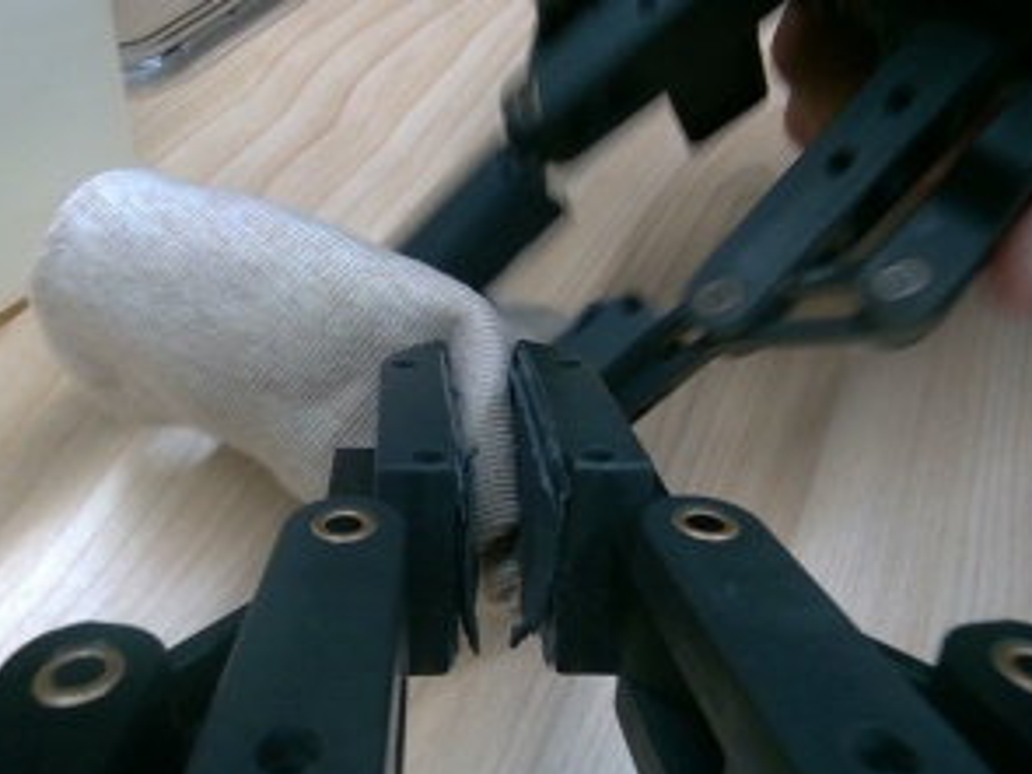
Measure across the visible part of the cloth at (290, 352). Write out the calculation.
Actual size ≈ 3.2 cm
Edge pixels: (250, 453), (340, 233)
Size in pixels = √((340 − 250)² + (453 − 233)²) = 238 px
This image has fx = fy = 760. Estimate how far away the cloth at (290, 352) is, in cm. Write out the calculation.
Depth = focal length × actual size ÷ size in pixels = 760 × 3.2 ÷ 238 = 10.2 cm
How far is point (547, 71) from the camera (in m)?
0.135
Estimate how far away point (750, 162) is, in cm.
22.2
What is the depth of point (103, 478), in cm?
14.2
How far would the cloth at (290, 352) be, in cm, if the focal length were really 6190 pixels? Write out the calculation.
Depth = focal length × actual size ÷ size in pixels = 6190 × 3.2 ÷ 238 = 83.2 cm
